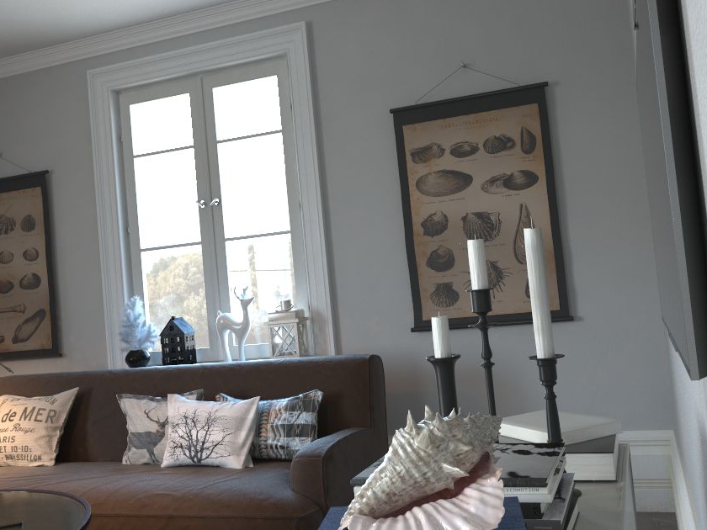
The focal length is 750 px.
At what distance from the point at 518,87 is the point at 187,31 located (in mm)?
1933

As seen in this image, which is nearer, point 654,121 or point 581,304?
point 654,121

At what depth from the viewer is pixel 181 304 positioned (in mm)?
4320

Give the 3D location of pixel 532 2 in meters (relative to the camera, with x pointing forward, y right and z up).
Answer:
(3.56, 0.86, 1.27)

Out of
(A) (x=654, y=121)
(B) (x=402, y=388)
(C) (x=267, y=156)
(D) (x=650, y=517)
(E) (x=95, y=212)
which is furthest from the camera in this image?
(E) (x=95, y=212)

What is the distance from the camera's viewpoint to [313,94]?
396 centimetres

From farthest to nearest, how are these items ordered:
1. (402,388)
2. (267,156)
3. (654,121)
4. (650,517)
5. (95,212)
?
(95,212) → (267,156) → (402,388) → (650,517) → (654,121)

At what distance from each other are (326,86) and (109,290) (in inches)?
69.2

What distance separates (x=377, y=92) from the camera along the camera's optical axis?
3.84 m

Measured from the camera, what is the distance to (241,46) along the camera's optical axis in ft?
13.5

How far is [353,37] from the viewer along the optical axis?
3890 millimetres

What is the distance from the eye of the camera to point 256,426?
10.4 feet

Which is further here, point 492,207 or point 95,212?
point 95,212

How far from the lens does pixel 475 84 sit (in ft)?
12.0

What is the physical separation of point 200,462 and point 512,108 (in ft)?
7.02

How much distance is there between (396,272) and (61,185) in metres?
2.19

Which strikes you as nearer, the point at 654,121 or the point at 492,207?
the point at 654,121

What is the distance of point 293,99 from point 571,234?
1.63 meters

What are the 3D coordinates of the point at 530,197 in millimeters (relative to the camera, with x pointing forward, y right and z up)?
(3527, 843, 322)

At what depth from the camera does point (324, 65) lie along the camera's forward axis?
3.95 meters

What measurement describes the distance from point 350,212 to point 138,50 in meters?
1.66

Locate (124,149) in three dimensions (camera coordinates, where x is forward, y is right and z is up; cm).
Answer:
(445, -136, 69)

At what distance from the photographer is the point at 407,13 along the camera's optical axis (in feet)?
12.4
